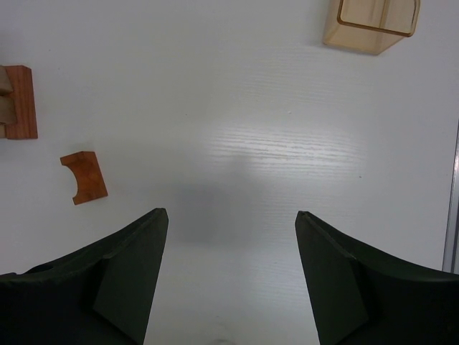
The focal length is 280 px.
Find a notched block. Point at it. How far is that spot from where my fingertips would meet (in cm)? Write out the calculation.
Where the fingertips would meet: at (229, 217), depth ≈ 14.9 cm
Notched block: at (84, 177), depth ≈ 35.1 cm
Ahead = object depth - fingertip depth = 35.1 - 14.9 = 20.2 cm
Right of the fingertips ≈ -18.6 cm
Down from the fingertips ≈ -2.0 cm
Total distance = sqrt(ahead^2 + right^2 + down^2) = sqrt(20.2^2 + (-18.6)^2 + (-2.0)^2) = 27.5 cm
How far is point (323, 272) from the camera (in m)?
0.104
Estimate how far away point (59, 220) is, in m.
0.366
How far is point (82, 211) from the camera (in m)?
0.364
